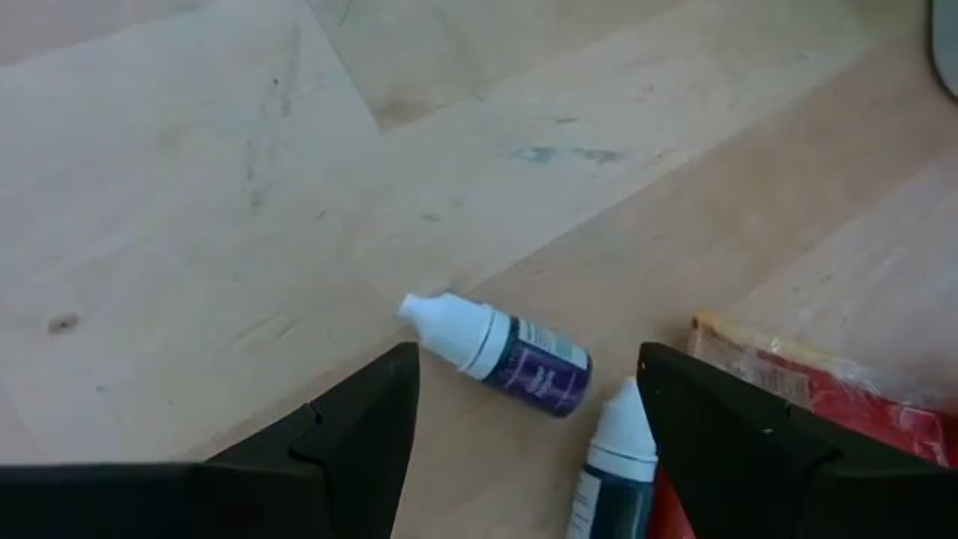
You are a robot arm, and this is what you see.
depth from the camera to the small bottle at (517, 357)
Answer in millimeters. 117mm
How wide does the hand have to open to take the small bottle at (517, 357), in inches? 0.7in
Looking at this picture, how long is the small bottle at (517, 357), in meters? 0.052m
